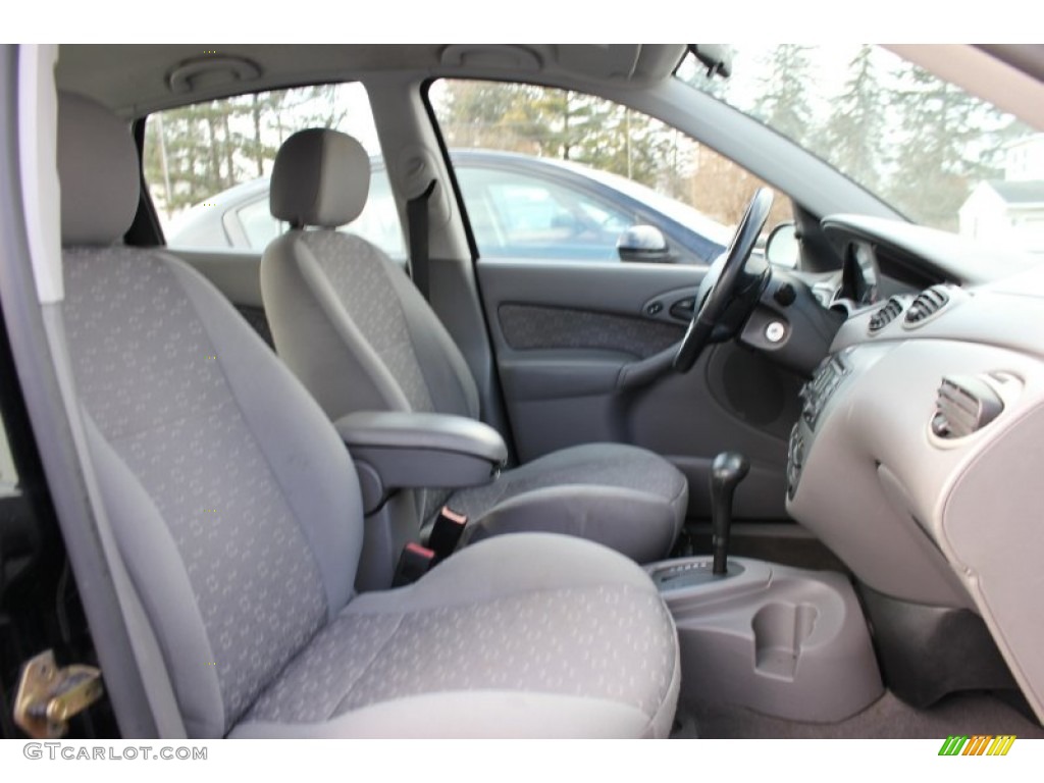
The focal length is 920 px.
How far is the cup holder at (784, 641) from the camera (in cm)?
174.1
